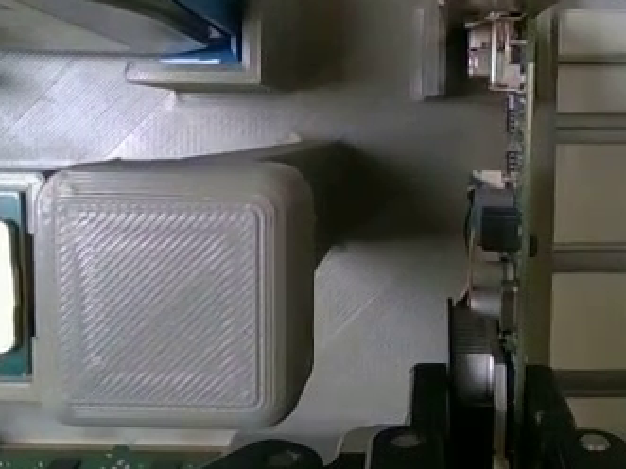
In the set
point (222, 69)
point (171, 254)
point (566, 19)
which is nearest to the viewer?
point (171, 254)

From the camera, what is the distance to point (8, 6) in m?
0.15

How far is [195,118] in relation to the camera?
0.726 feet

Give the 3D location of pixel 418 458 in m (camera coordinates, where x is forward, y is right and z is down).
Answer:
(0.104, 0.015, 0.031)

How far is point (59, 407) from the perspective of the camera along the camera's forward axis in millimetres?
85

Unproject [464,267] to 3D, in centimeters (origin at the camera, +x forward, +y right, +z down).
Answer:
(21.7, 4.5, 1.0)

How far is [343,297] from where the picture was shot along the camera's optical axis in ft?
0.73

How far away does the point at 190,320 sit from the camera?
0.265 feet

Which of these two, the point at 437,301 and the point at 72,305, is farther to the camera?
the point at 437,301

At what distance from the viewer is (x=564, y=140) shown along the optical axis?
21.5 cm

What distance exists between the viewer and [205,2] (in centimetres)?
15.7

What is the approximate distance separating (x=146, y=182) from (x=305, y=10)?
146 mm

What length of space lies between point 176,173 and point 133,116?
0.15m

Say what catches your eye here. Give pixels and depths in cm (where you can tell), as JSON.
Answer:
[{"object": "gray holder", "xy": [159, 294], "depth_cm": 8.1}, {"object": "gpu", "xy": [511, 190]}]

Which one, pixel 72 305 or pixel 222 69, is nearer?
pixel 72 305

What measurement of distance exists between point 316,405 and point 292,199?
6.10 inches

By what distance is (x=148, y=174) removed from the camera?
0.08 metres

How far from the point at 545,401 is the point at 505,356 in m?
0.02
